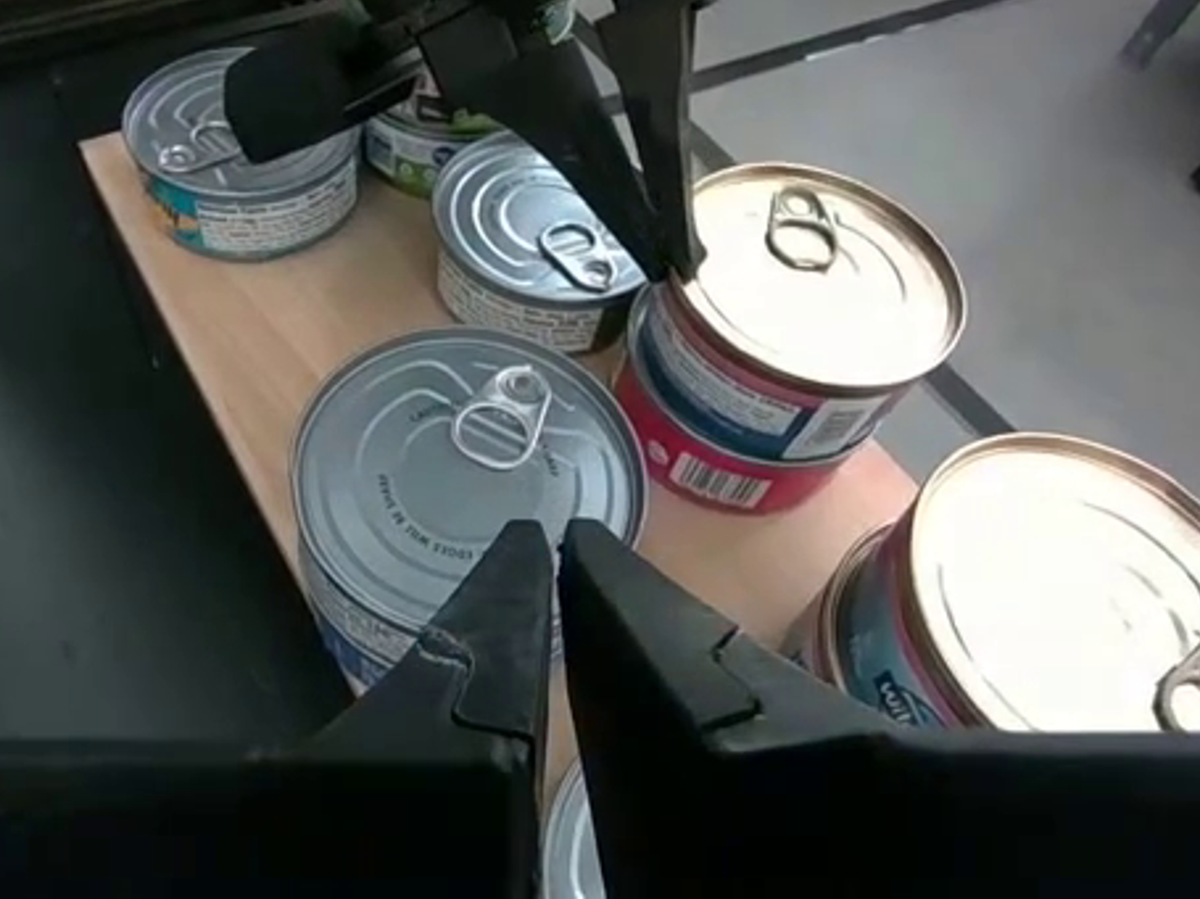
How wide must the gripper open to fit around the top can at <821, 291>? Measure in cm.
7.6 cm.
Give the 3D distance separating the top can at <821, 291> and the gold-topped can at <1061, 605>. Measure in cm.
9.9 cm.
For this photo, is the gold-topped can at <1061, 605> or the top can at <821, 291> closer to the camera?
The gold-topped can.
